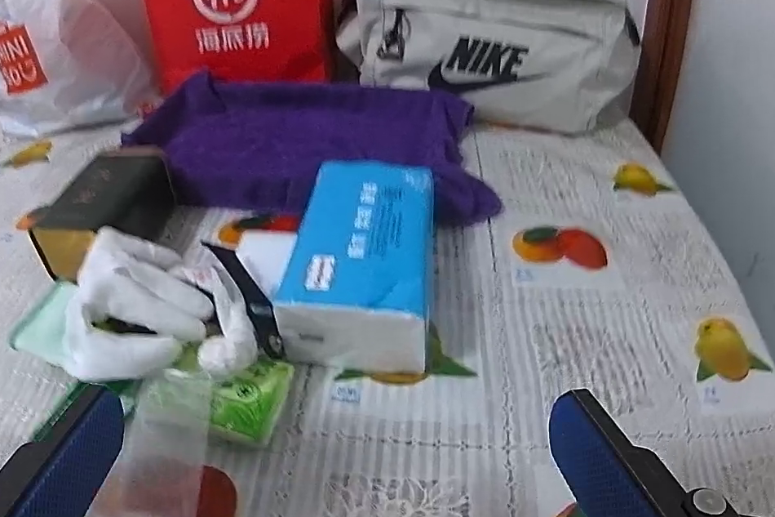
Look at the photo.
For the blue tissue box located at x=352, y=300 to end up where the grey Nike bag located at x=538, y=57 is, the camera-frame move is 22 centimetres right, 24 centimetres up and 23 centimetres forward.
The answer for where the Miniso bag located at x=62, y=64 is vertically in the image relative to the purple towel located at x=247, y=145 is up.
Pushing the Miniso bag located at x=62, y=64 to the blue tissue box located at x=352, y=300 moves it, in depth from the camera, closer
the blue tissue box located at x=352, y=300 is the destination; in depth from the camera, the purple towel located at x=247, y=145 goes closer
